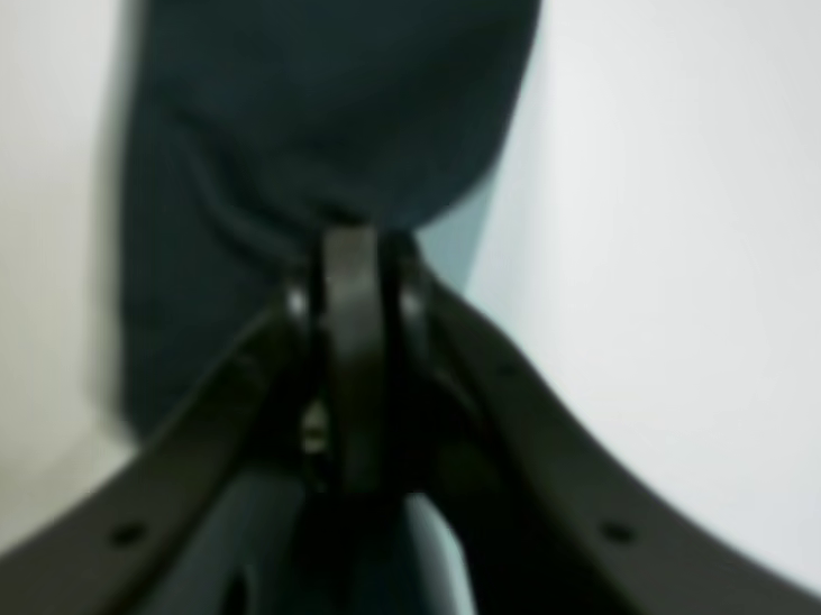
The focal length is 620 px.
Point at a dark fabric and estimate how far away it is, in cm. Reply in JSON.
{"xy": [339, 28], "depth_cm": 16.9}
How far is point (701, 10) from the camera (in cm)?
17.5
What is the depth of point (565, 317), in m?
0.168
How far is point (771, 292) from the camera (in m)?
0.166
